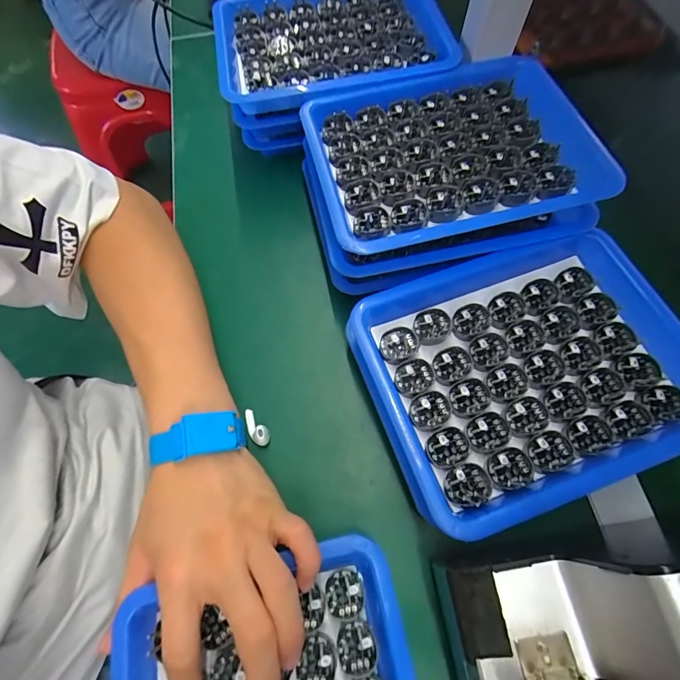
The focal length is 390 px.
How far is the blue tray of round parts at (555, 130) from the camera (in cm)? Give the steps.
Endpoints: (321, 187), (587, 124)
Real size ≈ 22.3 cm
Apparent size = √((587 - 321)² + (187 - 124)²) = 273 px
Distance = focal length · real size / apparent size = 390 · 22.3 / 273 = 31.9 cm
